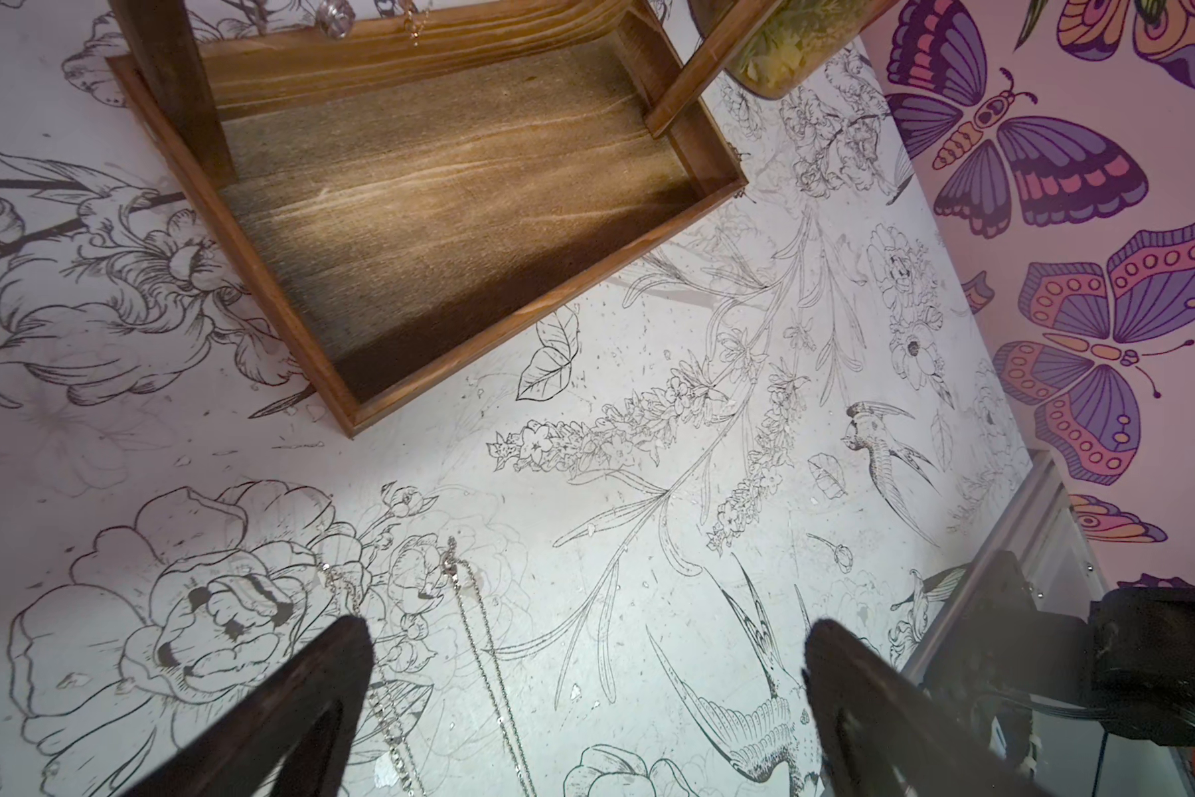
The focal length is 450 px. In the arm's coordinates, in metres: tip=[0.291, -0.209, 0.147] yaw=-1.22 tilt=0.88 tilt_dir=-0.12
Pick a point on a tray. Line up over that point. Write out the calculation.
Tray: pixel (418, 192)
Going straight down, the gripper lands at: (451, 581)
Offset right in the image ≈ -0.034 m
Offset up in the image ≈ 0.185 m
Image right, in the arm's axes = (cos(yaw), sin(yaw)) = (cos(-1.22), sin(-1.22)) = (0.344, -0.939)
Image up, in the arm's axes = (-sin(yaw), cos(yaw)) = (0.939, 0.344)
Move = offset right · image right + offset up · image up = -0.034 · (0.344, -0.939) + 0.185 · (0.939, 0.344) = (0.162, 0.096) m
Target = tip + move = (0.291, -0.209) + (0.162, 0.096) = (0.453, -0.113) m
Length of the move = √(0.162² + 0.096²) = 0.188 m
Lined up to begin with (within 0.02 m)? 0.188 ≥ 0.02, so no
